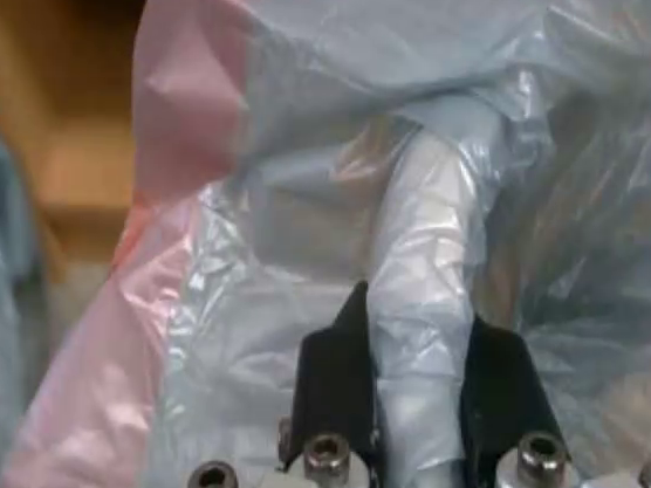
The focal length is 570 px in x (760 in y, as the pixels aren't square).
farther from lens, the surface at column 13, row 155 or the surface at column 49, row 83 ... The surface at column 49, row 83
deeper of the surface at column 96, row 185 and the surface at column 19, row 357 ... The surface at column 96, row 185
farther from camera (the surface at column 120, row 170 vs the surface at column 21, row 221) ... The surface at column 120, row 170
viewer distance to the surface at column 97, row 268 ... 0.499 m
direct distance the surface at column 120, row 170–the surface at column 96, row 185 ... 0.022 m
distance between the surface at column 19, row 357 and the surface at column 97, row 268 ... 0.116 m
